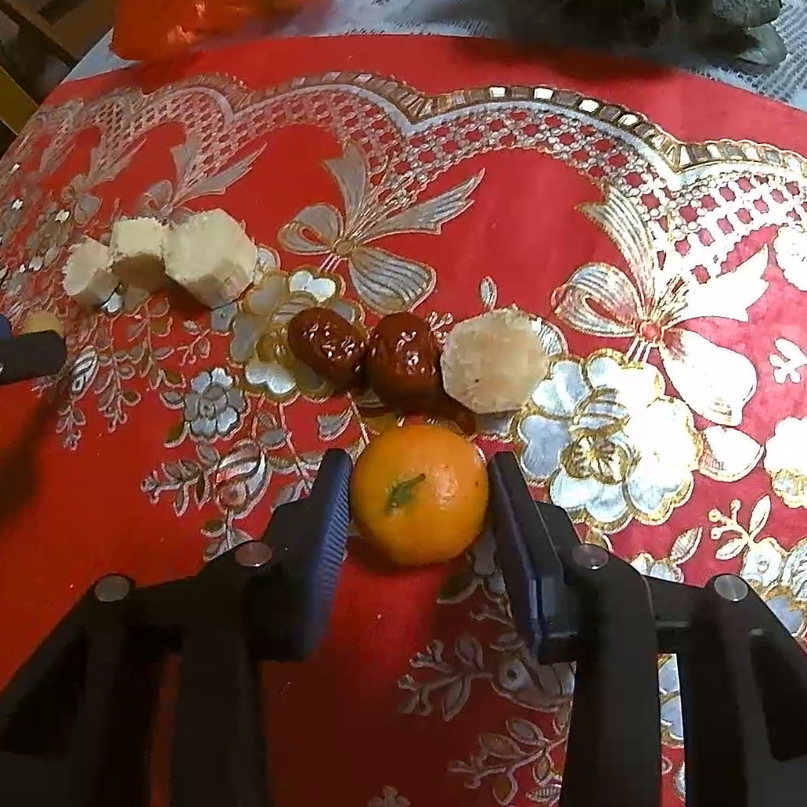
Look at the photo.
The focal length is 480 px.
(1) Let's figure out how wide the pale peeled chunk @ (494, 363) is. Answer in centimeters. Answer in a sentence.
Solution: The pale peeled chunk @ (494, 363) measures 2.9 centimeters across.
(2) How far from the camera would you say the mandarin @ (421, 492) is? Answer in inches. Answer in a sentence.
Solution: Measured from the camera, the mandarin @ (421, 492) is 4.0 inches away.
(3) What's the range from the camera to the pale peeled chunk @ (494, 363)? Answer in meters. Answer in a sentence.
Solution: The range from the camera to the pale peeled chunk @ (494, 363) is 0.123 meters.
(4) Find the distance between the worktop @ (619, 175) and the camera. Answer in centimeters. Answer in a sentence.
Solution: In this image, the depth of the worktop @ (619, 175) is roughly 15.4 centimeters.
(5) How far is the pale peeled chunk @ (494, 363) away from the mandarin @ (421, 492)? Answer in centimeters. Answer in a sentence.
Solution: The direct distance between the pale peeled chunk @ (494, 363) and the mandarin @ (421, 492) works out to 4.0 centimeters.
